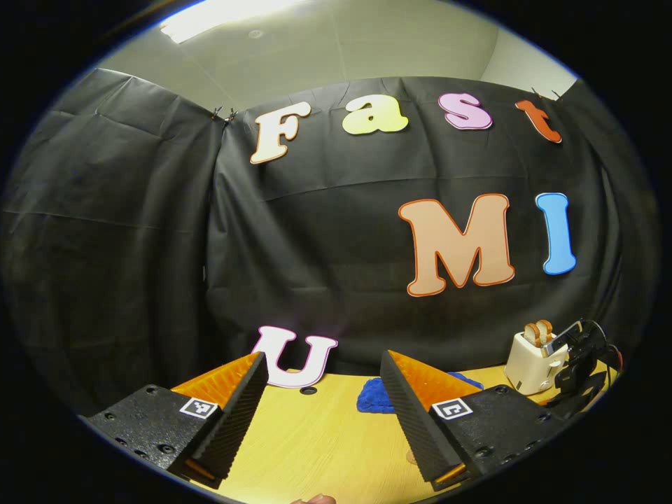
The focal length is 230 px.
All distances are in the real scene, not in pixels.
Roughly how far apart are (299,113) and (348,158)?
1.152ft

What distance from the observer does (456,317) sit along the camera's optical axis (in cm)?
59.6

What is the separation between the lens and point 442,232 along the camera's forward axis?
0.596m

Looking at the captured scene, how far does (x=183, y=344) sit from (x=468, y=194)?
1.125m

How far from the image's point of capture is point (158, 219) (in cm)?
58.7

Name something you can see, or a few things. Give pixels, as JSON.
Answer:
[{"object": "table", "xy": [327, 441]}]

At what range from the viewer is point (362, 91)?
67.4 cm

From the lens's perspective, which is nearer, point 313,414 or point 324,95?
point 313,414

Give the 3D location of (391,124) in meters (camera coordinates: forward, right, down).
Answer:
(0.651, 0.199, -0.508)

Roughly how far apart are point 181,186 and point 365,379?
1041 millimetres

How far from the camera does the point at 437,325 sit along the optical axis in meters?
0.614

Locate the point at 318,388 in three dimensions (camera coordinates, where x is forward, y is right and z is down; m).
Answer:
(0.592, -0.050, 0.493)

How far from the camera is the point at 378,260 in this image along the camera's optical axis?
2.174 ft

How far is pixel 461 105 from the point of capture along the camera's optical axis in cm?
57.4

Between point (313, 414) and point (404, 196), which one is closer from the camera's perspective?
point (313, 414)

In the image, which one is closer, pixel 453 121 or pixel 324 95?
pixel 453 121

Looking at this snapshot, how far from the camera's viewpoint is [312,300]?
737 millimetres

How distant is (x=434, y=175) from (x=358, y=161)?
248 mm
